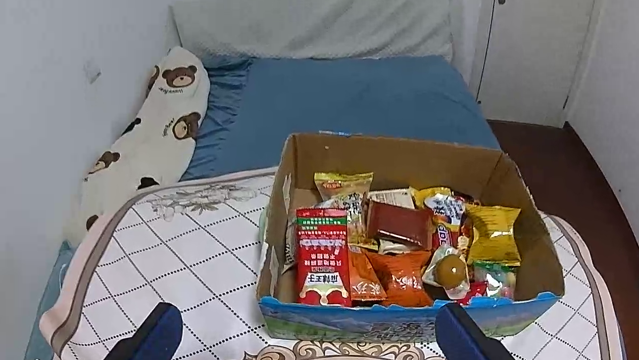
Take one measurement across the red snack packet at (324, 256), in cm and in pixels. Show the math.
Physical size ≈ 5.6 cm
Edges: (297, 257), (348, 256)
Apparent size = √((348 − 297)² + (257 − 256)²) = 51 px
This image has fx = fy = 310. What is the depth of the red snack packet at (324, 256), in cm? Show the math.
Depth = focal length × physical size / apparent size = 310 × 5.6 / 51 = 34.0 cm
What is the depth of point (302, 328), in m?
0.304
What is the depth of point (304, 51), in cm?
148.4
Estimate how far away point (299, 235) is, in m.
0.353
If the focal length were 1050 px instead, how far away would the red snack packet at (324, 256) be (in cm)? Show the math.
Depth = focal length × physical size / apparent size = 1050 × 5.6 / 51 = 115.3 cm
